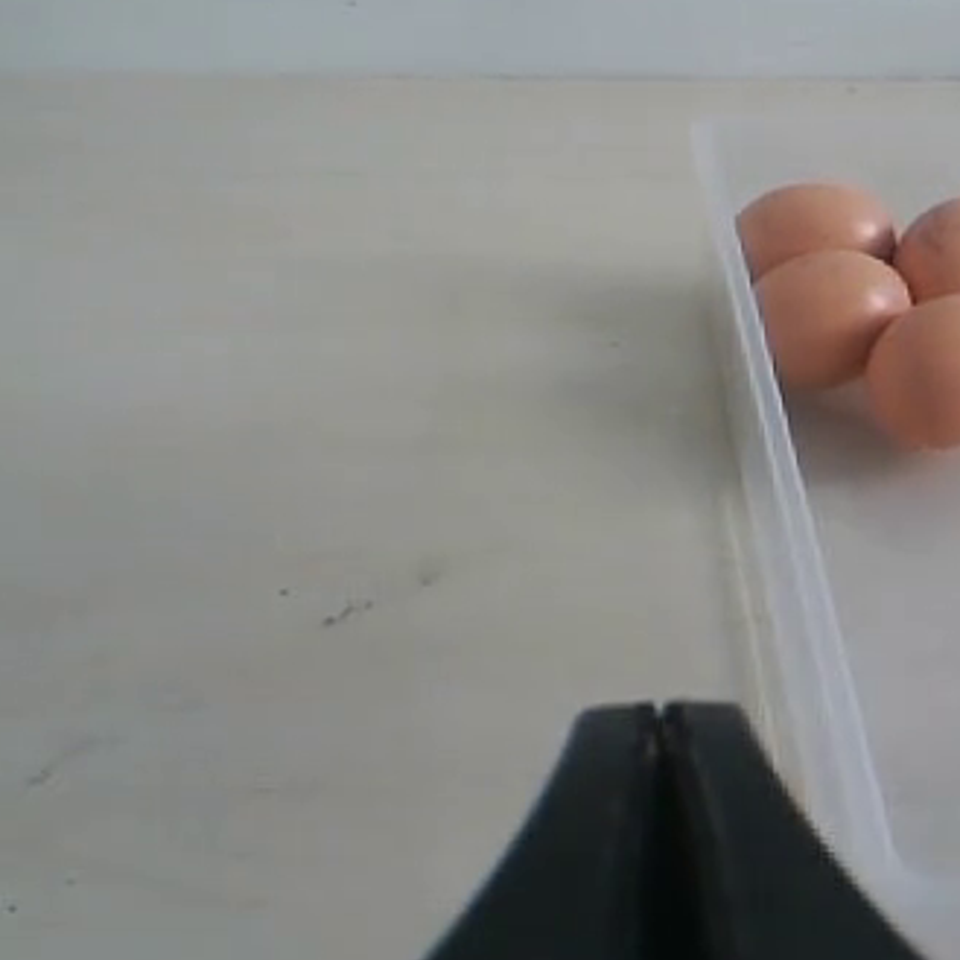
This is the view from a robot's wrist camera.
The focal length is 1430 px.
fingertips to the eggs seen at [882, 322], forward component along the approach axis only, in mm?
294 mm
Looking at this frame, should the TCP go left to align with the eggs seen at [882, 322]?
no
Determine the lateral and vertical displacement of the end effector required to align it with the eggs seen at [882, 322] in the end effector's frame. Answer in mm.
right 67 mm / down 44 mm
